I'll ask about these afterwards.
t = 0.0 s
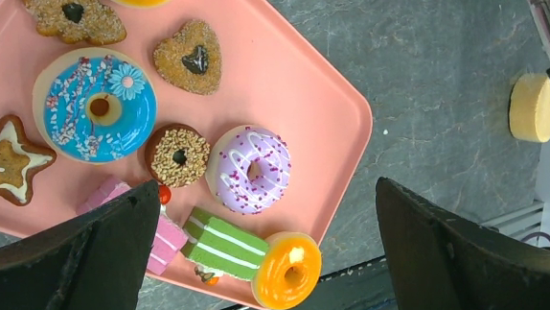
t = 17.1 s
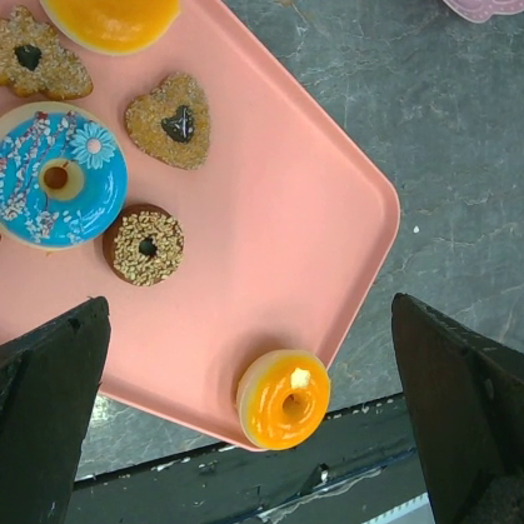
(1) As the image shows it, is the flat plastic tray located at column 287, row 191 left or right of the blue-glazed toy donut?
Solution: right
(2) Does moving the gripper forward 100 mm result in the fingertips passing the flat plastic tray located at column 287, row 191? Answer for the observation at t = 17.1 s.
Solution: nope
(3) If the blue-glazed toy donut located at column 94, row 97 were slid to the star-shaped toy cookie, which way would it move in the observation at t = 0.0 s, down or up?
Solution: down
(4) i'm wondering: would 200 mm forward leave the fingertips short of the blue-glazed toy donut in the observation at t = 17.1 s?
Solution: nope
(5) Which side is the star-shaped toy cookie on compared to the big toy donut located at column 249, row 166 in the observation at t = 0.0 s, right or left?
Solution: left
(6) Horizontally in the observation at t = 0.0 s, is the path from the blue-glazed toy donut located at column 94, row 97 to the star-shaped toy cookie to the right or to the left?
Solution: left
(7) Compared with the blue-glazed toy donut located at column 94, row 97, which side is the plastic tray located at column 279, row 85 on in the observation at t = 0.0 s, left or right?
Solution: right
